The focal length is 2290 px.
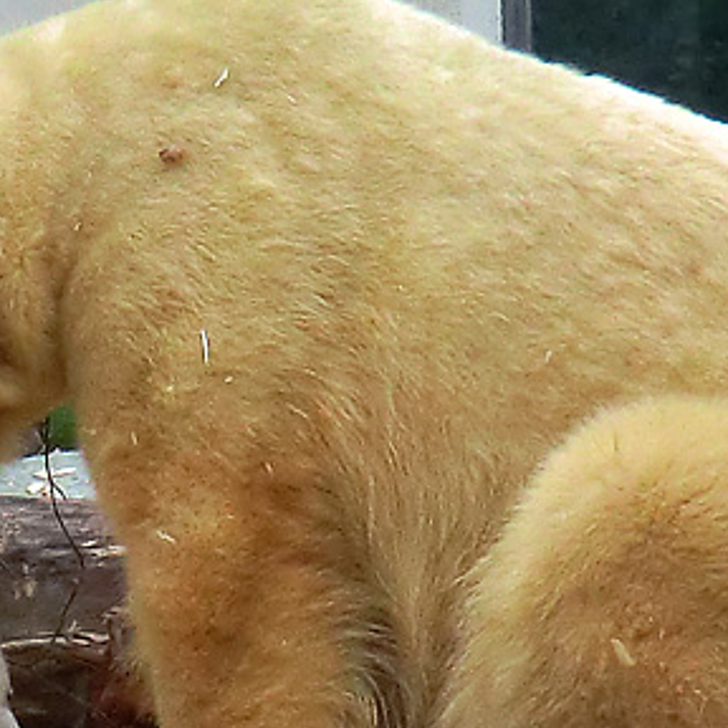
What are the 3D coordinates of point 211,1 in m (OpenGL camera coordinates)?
(-0.26, 0.61, -3.86)

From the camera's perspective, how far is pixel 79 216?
144 inches

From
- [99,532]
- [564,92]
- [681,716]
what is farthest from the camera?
[99,532]

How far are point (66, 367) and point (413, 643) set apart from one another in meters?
0.74

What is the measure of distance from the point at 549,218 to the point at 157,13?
0.76m

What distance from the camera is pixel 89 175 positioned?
3.68 metres

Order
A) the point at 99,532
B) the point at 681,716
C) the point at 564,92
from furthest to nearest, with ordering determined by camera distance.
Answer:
the point at 99,532 → the point at 564,92 → the point at 681,716

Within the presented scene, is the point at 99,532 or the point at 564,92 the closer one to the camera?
the point at 564,92

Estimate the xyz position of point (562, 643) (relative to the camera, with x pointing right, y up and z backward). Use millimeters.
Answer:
(287, -404, -3326)

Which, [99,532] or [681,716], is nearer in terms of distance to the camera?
[681,716]

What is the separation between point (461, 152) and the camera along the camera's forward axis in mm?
3741

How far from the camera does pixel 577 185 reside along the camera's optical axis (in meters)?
3.70

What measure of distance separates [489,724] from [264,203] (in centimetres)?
89

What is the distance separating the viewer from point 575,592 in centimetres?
333

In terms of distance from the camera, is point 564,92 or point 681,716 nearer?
point 681,716

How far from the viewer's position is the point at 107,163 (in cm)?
368

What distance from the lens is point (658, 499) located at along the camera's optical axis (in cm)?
333

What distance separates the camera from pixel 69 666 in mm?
5703

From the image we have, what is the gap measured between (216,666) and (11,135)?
930 millimetres

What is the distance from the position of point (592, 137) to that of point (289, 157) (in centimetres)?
50

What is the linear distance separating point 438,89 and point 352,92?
0.49 ft

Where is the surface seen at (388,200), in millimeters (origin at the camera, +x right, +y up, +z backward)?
(38, 263, -3691)

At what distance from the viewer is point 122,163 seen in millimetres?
3670
